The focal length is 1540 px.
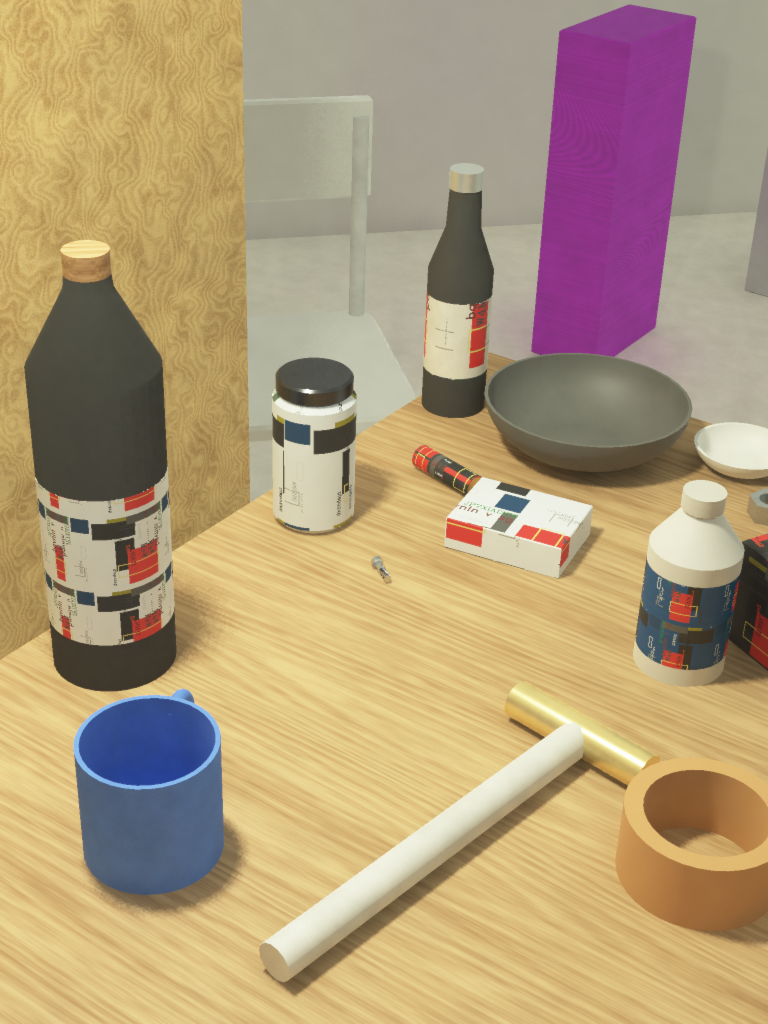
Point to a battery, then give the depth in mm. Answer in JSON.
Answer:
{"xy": [445, 469], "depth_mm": 1328}

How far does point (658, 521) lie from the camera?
51.13 inches

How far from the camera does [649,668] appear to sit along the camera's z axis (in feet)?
3.645

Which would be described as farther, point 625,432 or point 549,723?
point 625,432

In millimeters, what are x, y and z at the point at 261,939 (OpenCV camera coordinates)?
(-71, 246, 889)

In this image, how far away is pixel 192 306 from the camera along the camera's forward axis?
66.32 inches

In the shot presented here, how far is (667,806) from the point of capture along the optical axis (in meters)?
0.966

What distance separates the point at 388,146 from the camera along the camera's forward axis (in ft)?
13.991

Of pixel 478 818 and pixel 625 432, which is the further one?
pixel 625 432

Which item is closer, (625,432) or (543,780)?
(543,780)

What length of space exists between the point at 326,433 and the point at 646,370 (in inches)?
14.65

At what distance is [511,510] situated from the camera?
1251 mm

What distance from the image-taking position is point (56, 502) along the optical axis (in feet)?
3.307

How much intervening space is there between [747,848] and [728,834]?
1.6cm

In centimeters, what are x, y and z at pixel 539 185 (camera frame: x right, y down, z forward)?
(44.6, -93.7, 442.7)

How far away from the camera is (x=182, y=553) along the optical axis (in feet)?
4.049

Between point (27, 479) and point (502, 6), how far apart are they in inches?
117.09

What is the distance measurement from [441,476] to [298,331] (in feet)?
4.657
